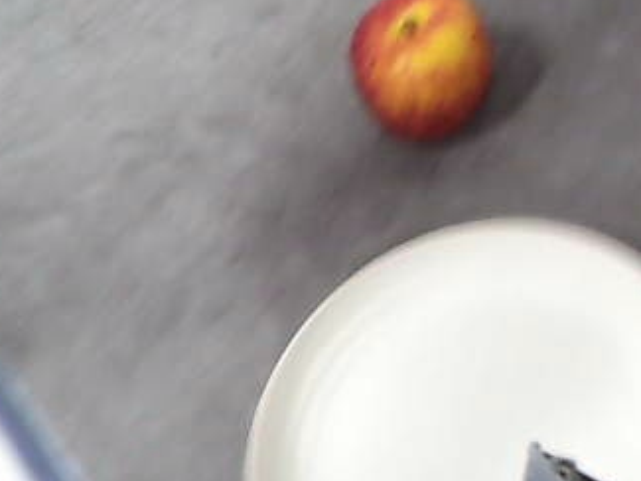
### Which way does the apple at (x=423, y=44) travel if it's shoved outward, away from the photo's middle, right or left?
right

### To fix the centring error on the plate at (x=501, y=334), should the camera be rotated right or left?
right

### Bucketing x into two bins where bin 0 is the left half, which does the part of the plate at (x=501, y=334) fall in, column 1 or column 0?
column 1

